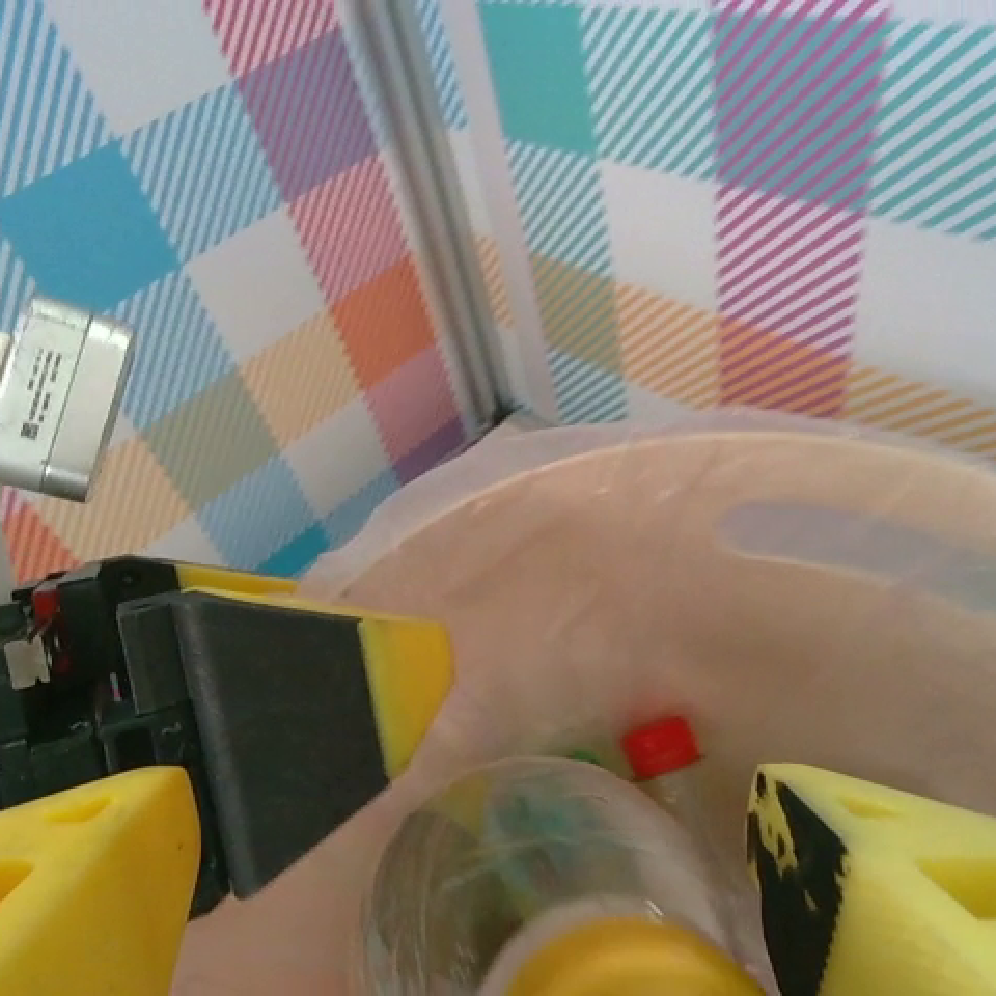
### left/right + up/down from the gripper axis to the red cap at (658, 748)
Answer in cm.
Right: 8.1 cm / down: 16.8 cm.

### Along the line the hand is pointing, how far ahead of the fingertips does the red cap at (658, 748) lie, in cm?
19.0 cm.

